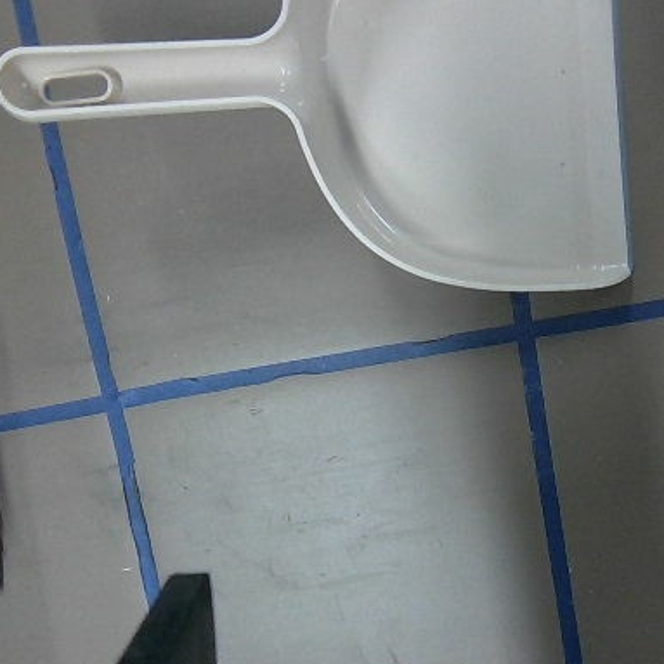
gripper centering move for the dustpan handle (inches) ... left 5 and up 5
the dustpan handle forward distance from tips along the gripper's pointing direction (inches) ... 9
